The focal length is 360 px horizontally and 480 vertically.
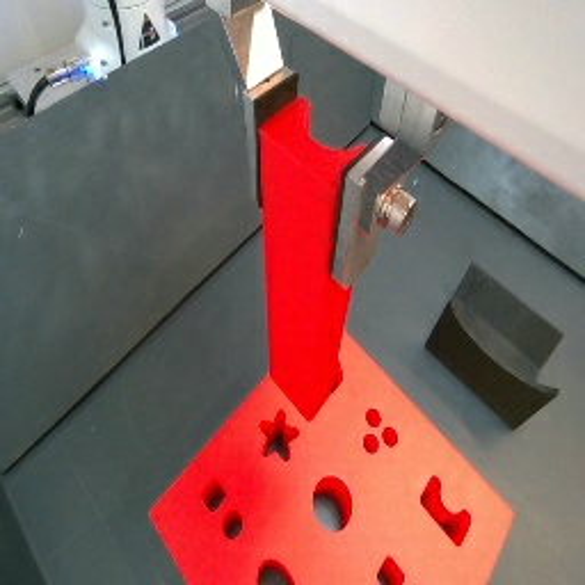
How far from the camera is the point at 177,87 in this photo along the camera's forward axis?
42.8cm

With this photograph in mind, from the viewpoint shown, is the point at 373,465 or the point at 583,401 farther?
the point at 583,401

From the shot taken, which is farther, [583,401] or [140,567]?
[583,401]

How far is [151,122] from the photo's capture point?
0.41m

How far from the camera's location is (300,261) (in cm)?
15.4

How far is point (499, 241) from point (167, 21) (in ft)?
1.98

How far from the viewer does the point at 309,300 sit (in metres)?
0.16

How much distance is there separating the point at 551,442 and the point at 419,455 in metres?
0.18

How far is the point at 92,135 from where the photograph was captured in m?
0.38

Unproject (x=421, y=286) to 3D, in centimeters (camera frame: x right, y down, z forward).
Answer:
(18.4, -0.8, 48.4)

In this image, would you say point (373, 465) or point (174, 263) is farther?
point (174, 263)

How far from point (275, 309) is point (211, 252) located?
29.5cm

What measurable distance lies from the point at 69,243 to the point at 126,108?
0.422 ft

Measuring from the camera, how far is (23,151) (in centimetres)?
34.6

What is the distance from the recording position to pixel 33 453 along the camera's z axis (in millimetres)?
364

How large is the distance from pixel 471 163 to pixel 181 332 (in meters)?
0.47

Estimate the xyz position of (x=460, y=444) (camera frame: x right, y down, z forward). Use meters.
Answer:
(0.192, 0.123, 0.390)

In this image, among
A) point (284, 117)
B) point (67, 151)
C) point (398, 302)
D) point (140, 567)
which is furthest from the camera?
point (398, 302)

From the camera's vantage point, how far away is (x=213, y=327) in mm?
439

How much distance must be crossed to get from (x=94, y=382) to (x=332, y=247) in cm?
35.1

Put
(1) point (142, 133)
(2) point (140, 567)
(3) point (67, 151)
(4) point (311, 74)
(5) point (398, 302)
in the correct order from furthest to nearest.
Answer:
(4) point (311, 74) → (5) point (398, 302) → (1) point (142, 133) → (3) point (67, 151) → (2) point (140, 567)

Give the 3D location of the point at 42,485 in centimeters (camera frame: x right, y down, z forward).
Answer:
(-24.1, 14.2, 35.1)

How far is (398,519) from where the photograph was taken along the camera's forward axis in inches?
12.11
